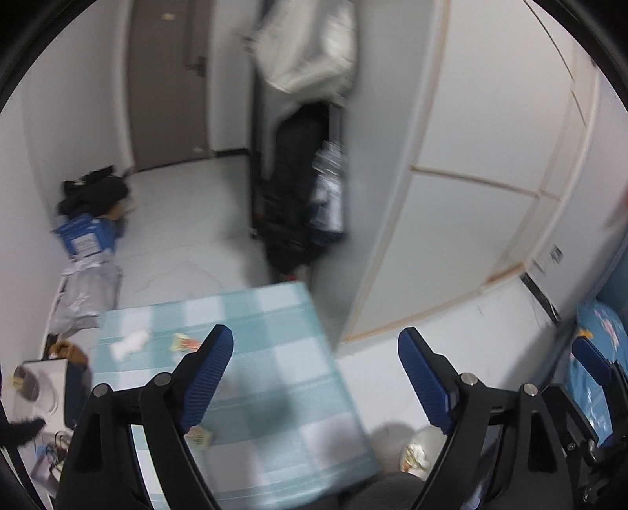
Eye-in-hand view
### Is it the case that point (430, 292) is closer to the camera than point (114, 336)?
No

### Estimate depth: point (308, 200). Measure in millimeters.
Approx. 520 mm

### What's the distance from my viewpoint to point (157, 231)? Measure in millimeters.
Approx. 1202 mm

